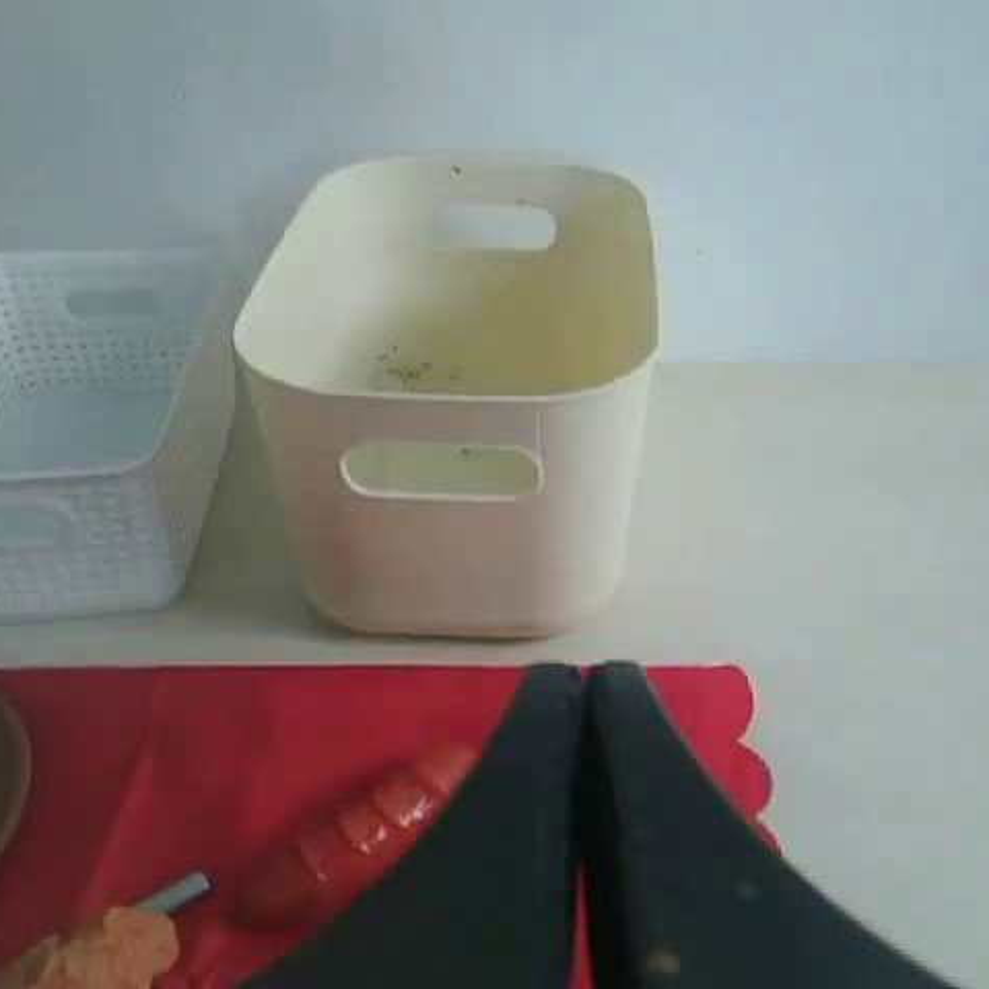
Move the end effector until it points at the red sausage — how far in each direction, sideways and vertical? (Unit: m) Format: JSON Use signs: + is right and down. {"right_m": -0.082, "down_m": 0.184}
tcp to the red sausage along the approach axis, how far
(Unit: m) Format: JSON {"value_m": 0.188}
